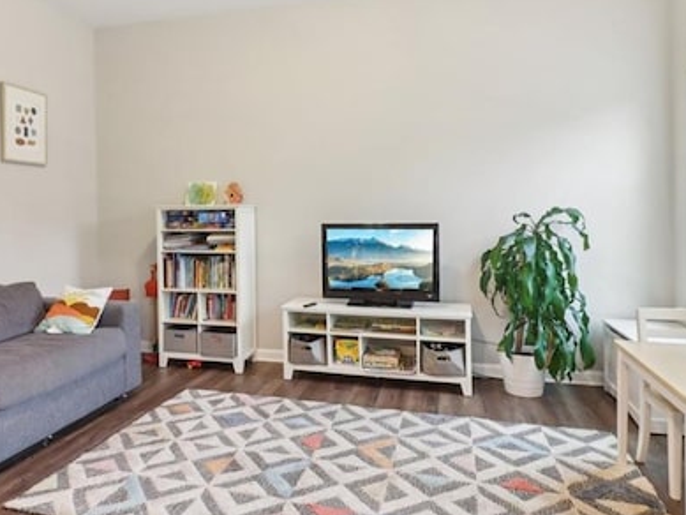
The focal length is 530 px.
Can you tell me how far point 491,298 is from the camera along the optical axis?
4056 mm

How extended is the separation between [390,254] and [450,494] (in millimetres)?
1846

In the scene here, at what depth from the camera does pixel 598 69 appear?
152 inches

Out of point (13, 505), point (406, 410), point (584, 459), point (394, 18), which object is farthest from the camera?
point (394, 18)

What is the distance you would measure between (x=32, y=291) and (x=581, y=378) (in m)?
3.82

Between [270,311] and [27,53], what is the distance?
9.05 feet

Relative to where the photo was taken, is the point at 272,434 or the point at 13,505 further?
the point at 272,434

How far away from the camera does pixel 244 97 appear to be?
429 centimetres

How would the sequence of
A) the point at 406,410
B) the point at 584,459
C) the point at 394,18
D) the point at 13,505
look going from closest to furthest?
the point at 13,505 < the point at 584,459 < the point at 406,410 < the point at 394,18

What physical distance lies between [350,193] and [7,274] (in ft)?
8.55

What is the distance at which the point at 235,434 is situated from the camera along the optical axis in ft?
9.53

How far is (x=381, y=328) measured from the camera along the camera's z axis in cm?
391

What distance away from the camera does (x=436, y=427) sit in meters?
3.12

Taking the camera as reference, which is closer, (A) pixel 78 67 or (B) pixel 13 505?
(B) pixel 13 505

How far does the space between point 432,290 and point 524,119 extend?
54.5 inches

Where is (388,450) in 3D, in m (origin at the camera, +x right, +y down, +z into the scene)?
(0.21, 0.97, 2.80)

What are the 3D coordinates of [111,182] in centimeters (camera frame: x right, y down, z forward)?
(-209, -68, 456)

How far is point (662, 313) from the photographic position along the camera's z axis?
113 inches

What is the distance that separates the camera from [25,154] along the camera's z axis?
3.69 meters

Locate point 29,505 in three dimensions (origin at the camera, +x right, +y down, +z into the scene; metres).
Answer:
(-1.30, 1.02, 2.11)

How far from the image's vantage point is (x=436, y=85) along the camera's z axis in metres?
4.04

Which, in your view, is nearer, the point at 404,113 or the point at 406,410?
the point at 406,410

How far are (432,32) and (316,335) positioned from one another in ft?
7.92
